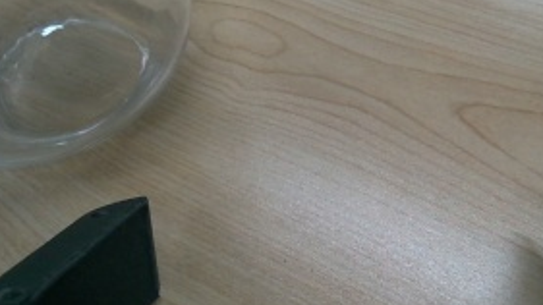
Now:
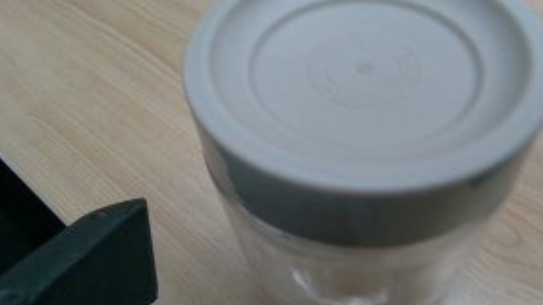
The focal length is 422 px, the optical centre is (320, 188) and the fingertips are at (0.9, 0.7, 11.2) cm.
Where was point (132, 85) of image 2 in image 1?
out of view
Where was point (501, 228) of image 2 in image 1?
[262, 37]
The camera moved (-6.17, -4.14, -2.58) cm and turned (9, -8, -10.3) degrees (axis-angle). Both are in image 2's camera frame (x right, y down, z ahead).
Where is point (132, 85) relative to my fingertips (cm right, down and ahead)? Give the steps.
Same point in image 1: out of view, so can't triangulate
Estimated depth ~ 21.4 cm
Right of the camera = (x - centre x) * depth / focal length = (132 - 320) * 21.4 / 422 = -9.5 cm
Down from the camera = (y - centre y) * depth / focal length = (85 - 188) * 21.4 / 422 = -5.2 cm
From the fingertips = (right, down, depth) - fingertips = (-9.5, -5.2, 21.4) - (0.9, 0.7, 11.2) = (-10.4, -5.9, 10.2) cm
Between the fingers? no
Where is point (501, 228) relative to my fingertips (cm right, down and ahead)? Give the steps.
Same point in image 1: (262, 37)
Lens distortion: small
Without the rotation = (262, 37) rotated by (-9, 8, 10.3) degrees = (343, 106)
Shift in x = 343 - 501 = -158 px
Pixels from centre = 343 - 320 = 23 px
Depth = (focal length * move right - pixels from centre * move ahead) / shift = (422 * (-6.17) - 23 * (-2.58)) / (-158) = (-2603.74 - (-59.34)) / (-158) = -2544.4 / (-158) = 16.1 cm
Right of the camera = (x - centre x) * depth / focal length = (501 - 320) * 16.1 / 422 = 6.9 cm
Down from the camera = (y - centre y) * depth / focal length = (228 - 188) * 16.1 / 422 = 1.5 cm
From the fingertips = (right, down, depth) - fingertips = (6.9, 1.5, 16.1) - (0.9, 0.7, 11.2) = (6.0, 0.8, 4.9) cm
Between the fingers? no
